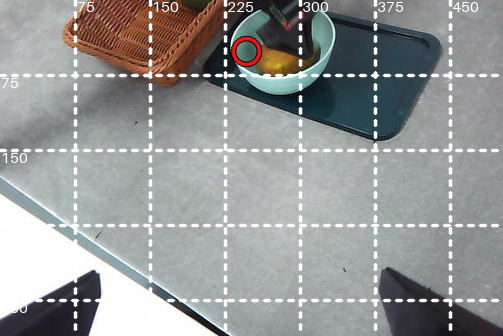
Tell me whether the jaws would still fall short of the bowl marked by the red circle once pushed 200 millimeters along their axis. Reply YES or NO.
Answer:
YES.
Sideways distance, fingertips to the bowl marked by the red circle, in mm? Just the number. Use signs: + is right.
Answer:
+8
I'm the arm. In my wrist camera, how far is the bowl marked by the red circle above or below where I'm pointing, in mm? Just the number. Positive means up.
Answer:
+61
